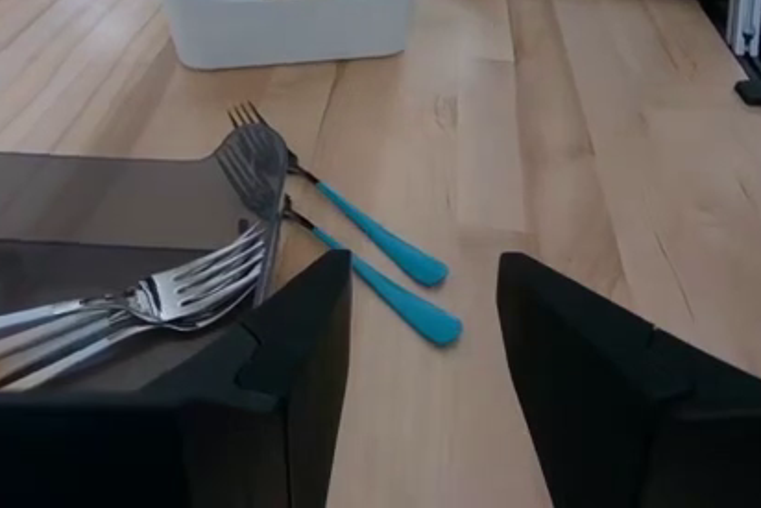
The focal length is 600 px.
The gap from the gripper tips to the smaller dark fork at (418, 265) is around 0.206 metres.
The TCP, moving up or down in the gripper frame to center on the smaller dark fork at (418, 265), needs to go 0.092 metres down.
